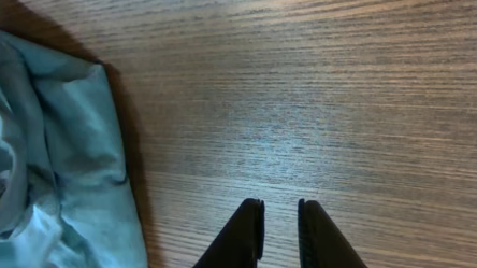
[request] Which direction and how far sideways to align the fingertips with the cloth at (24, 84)? Measure in inches. Format: JSON Count left as positive.
[reply] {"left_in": 5.7}
[request] From the tips of the fingers, how far forward along the approach axis is the cloth? Measure in inches. Format: JSON
[reply] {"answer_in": 4.1}
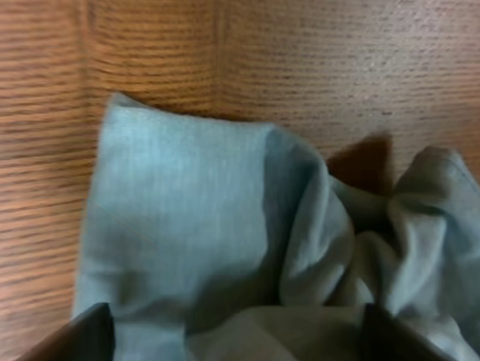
[request] From the tips of the fingers, how far forward along the approach axis is the cloth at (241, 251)? Measure in inches. Format: JSON
[reply] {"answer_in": 1.2}
